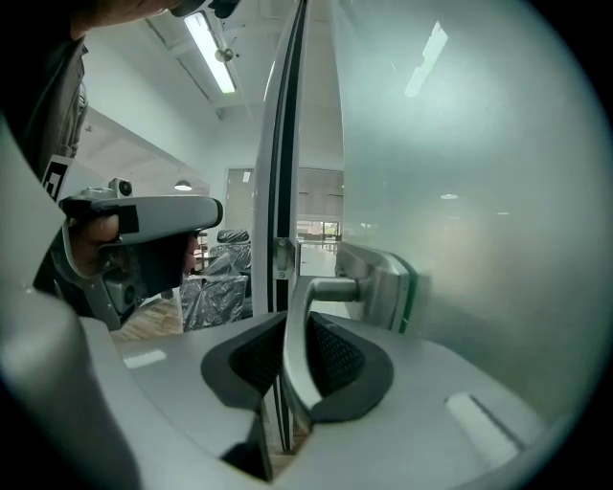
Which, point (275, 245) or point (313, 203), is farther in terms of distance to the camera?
point (313, 203)

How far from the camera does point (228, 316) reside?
91.8cm

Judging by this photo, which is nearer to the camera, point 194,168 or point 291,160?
point 291,160

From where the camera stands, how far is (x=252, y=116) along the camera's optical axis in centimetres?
270.9

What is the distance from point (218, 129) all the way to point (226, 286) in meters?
3.674

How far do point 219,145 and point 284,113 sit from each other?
3.710m

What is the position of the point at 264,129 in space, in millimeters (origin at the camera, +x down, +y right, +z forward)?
(-198, -70, 216)

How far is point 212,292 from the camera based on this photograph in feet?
3.204

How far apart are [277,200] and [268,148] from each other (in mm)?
91

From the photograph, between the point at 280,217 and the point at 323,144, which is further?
the point at 323,144

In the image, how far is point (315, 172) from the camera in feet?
9.955

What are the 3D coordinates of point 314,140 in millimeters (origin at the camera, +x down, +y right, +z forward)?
(-2160, 229, 2743)

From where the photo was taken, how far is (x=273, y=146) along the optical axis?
0.221 metres

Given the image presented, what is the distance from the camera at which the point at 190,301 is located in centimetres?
91.9

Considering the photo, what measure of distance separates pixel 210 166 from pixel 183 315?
3245 millimetres

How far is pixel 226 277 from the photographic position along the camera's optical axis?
1.047 m

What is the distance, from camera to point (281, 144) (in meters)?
0.234
